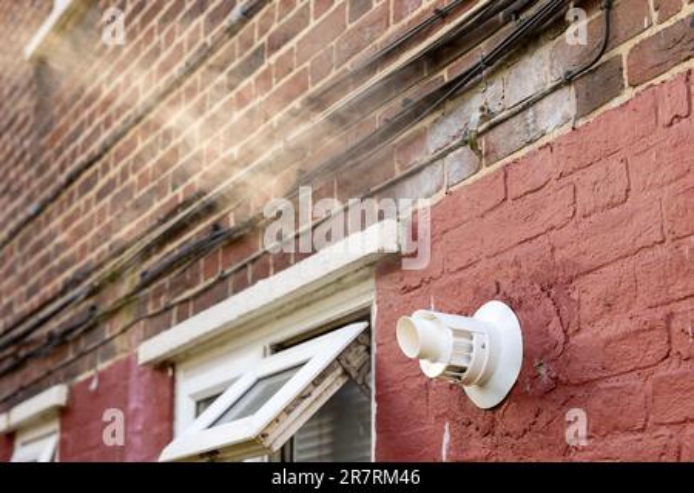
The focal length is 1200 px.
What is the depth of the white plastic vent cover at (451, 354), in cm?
280.5
